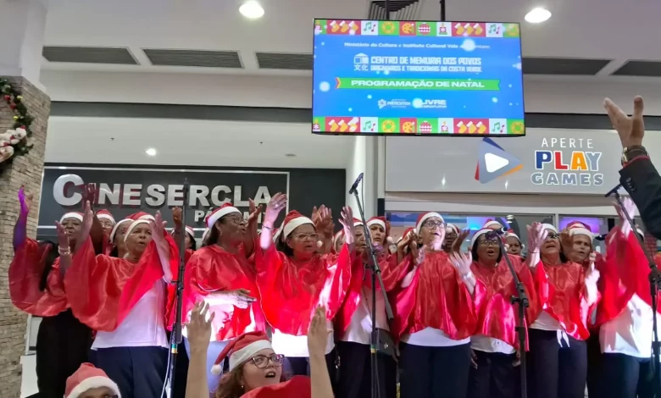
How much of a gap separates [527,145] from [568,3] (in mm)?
1665

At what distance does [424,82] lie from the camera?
10.8 feet

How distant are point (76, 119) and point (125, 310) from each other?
3.79 metres

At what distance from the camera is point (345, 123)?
10.6ft

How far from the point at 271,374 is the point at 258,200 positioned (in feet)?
21.0

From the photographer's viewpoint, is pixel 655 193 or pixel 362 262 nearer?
pixel 655 193

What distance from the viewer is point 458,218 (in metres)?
5.55

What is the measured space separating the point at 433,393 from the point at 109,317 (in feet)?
6.34

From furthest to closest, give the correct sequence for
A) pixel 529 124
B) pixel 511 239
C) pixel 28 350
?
pixel 28 350 > pixel 529 124 > pixel 511 239

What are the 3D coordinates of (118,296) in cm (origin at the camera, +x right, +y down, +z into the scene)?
(-121, 56, 287)

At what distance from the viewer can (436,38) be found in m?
3.35

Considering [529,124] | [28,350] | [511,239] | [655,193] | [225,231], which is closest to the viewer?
[655,193]

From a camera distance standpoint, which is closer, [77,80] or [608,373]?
[608,373]

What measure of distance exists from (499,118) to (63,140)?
601 cm

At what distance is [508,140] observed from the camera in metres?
5.39

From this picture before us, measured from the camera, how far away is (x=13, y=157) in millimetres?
3799

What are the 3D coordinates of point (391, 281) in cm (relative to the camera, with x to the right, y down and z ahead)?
(39, 54, 328)

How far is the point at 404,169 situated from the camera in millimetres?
5383

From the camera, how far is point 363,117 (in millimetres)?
3229

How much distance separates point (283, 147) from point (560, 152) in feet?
11.6

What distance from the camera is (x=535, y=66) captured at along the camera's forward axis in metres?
5.32

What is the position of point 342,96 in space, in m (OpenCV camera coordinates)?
(0.08, -0.66, 3.26)
